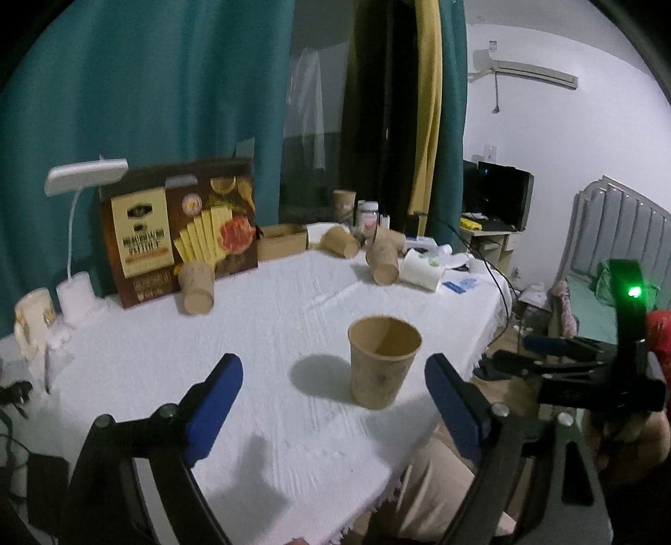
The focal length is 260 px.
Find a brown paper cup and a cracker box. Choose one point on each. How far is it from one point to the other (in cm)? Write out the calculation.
Brown paper cup: at (384, 362), depth ≈ 21.4 cm
Cracker box: at (146, 237), depth ≈ 38.0 cm
Gap across the image ≈ 41.7 cm
Depth gap = 38.0 - 21.4 = 16.6 cm
Total distance = √(gap across the image² + depth gap²) = √(41.7² + 16.6²) = 44.9 cm
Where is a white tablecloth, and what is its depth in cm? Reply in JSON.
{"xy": [268, 318], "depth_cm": 40.7}
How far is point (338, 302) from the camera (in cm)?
46.4
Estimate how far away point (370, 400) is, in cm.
24.8
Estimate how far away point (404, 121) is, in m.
1.056
